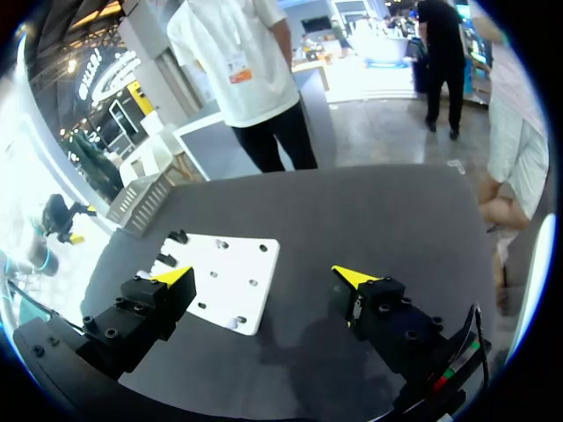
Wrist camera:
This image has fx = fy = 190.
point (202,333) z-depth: 23.6 centimeters
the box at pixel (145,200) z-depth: 50.1 centimeters
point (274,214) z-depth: 35.4 centimeters
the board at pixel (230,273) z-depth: 29.3 centimeters
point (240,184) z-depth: 46.2 centimeters
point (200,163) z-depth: 165.0 centimeters
